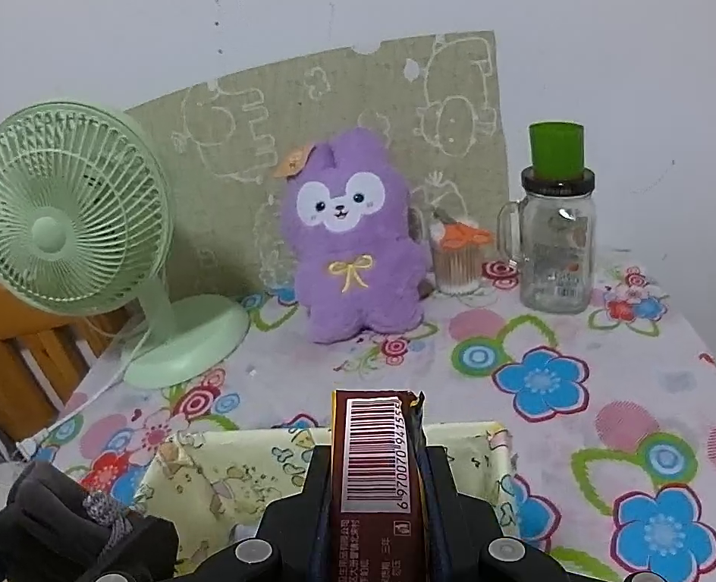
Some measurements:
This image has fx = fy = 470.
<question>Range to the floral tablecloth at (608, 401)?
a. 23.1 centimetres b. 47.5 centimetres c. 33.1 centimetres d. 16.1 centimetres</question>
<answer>c.</answer>
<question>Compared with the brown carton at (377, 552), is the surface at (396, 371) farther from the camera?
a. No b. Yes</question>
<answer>b.</answer>
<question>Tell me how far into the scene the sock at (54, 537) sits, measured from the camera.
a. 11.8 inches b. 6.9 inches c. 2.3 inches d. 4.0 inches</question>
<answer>d.</answer>
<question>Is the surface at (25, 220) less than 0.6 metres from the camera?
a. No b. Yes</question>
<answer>b.</answer>
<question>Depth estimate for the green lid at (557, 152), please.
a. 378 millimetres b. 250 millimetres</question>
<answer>a.</answer>
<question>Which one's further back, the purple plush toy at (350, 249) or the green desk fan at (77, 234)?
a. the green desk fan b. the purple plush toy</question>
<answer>b.</answer>
